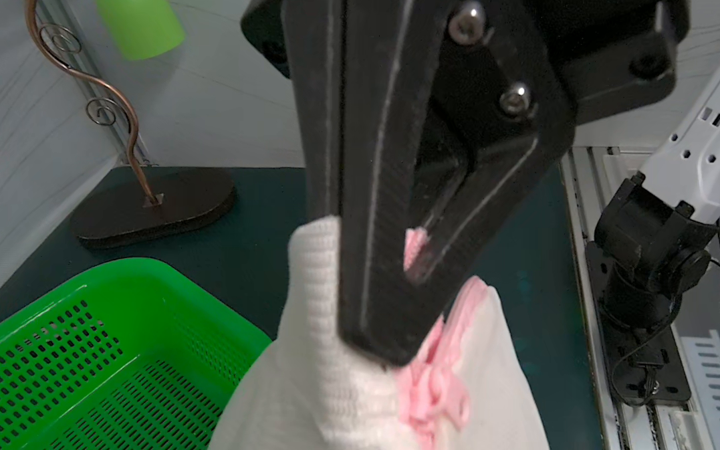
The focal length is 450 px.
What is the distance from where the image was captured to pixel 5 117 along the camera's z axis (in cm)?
68.7

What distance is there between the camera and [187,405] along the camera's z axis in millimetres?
451

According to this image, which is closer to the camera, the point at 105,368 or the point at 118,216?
the point at 105,368

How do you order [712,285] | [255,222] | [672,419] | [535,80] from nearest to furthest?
[535,80]
[672,419]
[712,285]
[255,222]

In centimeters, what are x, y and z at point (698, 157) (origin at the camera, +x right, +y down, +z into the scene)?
(26.1, -4.9, 31.7)

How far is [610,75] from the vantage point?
0.334ft

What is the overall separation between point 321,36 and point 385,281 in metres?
0.04

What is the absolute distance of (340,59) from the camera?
87mm

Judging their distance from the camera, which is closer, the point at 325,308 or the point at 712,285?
the point at 325,308

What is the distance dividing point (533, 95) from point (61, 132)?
32.38 inches

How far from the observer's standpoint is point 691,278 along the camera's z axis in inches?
13.49

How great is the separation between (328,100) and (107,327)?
1.573 feet

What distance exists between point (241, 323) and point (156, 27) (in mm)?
429

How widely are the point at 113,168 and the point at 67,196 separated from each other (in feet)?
0.33

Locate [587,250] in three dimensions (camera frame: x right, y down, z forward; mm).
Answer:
(276, 28, 510)

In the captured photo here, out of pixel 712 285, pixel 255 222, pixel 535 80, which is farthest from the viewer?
pixel 255 222

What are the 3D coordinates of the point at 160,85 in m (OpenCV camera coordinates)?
(-0.298, -0.195, 0.776)

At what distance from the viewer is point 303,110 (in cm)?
9.0

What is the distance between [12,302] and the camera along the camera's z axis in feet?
2.02

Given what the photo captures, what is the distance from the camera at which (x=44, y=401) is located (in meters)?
0.46

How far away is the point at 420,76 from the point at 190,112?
2.536 ft

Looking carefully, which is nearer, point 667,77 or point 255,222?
point 667,77

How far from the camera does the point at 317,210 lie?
8.2 cm
